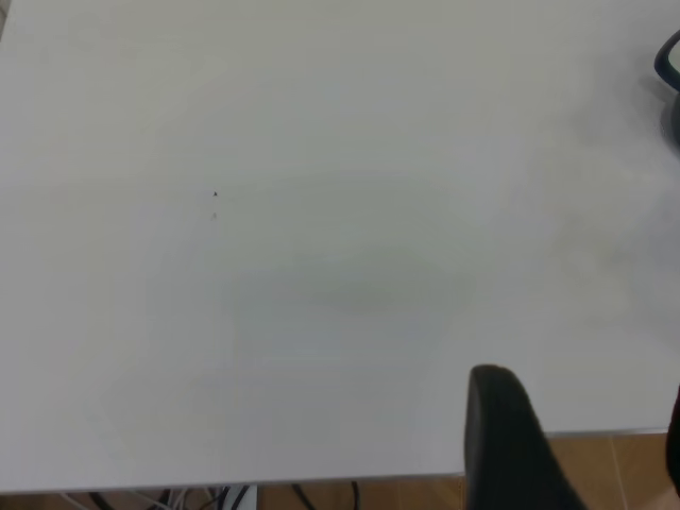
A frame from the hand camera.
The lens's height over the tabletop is 477 mm.
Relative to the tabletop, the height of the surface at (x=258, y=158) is 0 mm.
